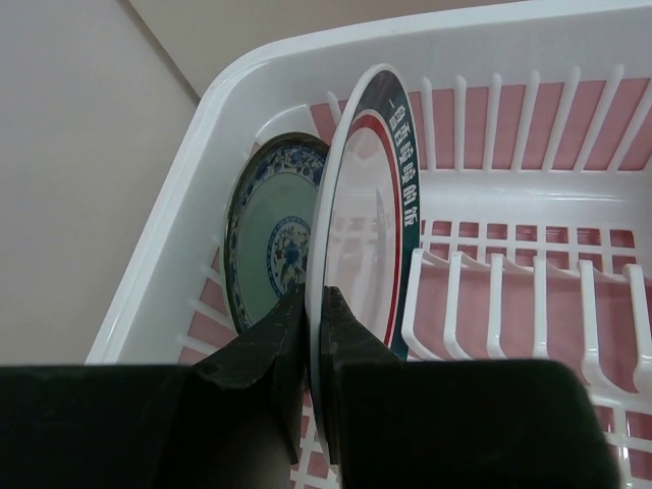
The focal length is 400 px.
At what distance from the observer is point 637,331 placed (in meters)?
0.20

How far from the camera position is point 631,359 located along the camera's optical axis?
0.744ft

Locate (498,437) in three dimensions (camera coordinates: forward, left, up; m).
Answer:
(0.030, -0.013, -0.014)

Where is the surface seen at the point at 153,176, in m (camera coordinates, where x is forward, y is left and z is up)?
(0.403, 0.178, 0.075)

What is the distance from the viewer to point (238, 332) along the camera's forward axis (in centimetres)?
17.9

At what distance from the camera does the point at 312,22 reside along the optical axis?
1.062 feet

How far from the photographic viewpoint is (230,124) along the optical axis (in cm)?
24.1

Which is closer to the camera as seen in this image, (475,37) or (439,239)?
(475,37)

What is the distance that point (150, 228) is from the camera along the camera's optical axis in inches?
7.98

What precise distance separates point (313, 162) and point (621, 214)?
0.22 meters

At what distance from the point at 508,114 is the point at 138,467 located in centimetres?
27.1

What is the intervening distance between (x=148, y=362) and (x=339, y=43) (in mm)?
199

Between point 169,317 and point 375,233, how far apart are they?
0.11 m

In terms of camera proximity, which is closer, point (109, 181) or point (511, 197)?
point (511, 197)

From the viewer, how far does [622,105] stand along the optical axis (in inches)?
8.81

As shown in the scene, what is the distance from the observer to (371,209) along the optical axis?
199mm

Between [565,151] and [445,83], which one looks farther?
[565,151]

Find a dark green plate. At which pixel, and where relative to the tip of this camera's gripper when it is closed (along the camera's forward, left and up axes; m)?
(267, 238), offset (0.065, 0.027, 0.022)
